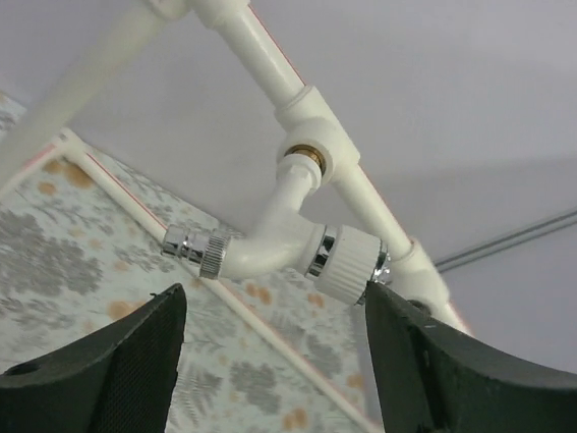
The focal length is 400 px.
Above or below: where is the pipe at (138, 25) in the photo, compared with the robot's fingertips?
Above
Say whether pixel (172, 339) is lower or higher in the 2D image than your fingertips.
Lower
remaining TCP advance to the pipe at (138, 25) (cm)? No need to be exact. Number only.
18
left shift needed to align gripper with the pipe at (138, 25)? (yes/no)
Yes
